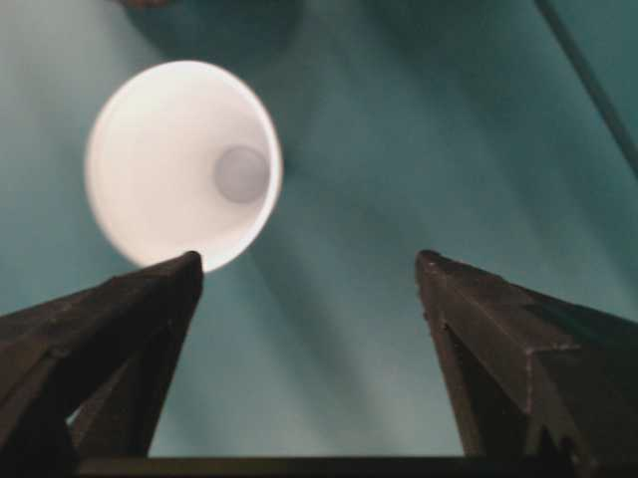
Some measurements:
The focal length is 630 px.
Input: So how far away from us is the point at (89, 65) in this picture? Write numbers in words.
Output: twelve inches
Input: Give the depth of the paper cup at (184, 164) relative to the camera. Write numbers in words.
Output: eleven inches
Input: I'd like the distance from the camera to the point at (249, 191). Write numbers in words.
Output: twelve inches
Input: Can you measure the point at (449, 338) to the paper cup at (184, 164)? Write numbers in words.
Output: eight inches
